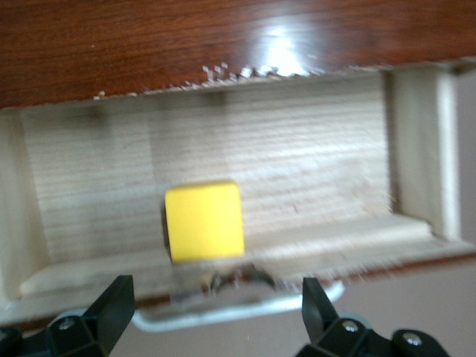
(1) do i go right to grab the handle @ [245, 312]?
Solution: Yes.
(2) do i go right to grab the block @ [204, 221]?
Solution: No.
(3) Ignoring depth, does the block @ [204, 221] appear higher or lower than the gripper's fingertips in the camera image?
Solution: In the camera image, the block @ [204, 221] appears higher than the gripper's fingertips.
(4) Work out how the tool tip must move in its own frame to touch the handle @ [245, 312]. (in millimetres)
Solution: Go 16 millimetres to the right, 48 millimetres down and 50 millimetres forward.
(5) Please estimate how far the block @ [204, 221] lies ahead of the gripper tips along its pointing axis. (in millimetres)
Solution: 30 millimetres more.
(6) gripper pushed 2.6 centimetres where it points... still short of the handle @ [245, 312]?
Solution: Yes.
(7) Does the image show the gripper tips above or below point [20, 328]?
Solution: The gripper tips appear above point [20, 328] in the image.
